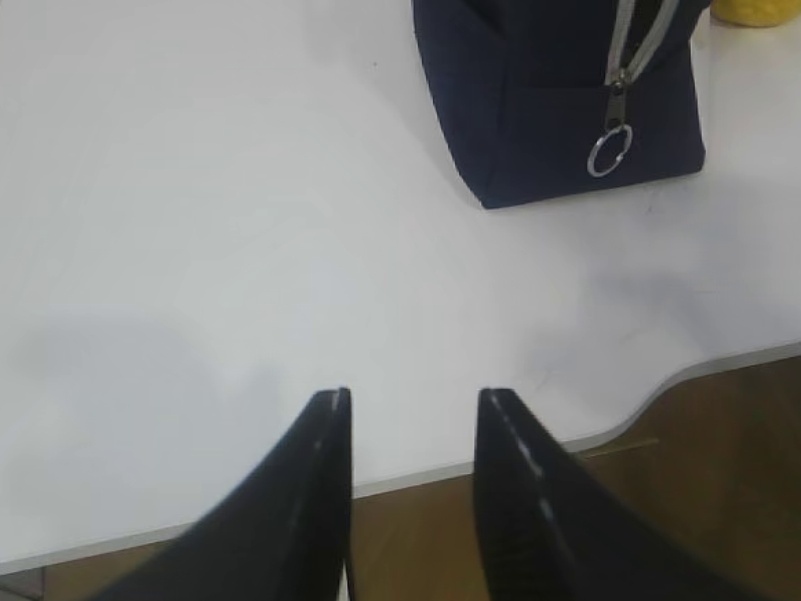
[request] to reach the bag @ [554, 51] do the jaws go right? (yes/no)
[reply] Yes.
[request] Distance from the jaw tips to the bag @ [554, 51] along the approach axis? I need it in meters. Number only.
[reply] 0.255
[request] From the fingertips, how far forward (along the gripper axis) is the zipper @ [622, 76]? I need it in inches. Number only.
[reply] 10.1
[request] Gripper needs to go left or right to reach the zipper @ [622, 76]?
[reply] right
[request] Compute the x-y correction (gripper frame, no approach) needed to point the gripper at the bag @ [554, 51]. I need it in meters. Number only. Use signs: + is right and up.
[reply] 0.073, 0.051
